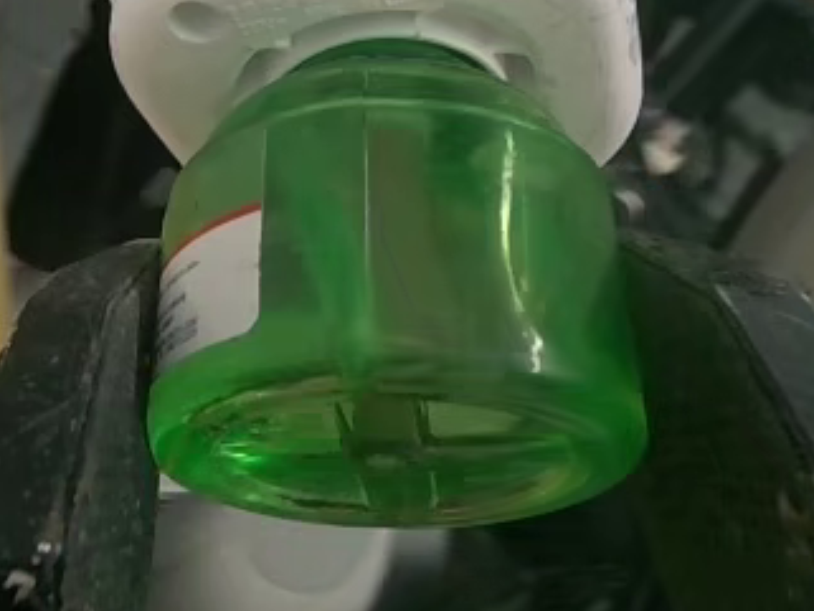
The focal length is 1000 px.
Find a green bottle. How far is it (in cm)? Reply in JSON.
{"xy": [394, 343], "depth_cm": 7.1}
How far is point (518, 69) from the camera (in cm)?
9.9
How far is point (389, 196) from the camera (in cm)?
7.8
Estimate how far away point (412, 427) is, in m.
0.079
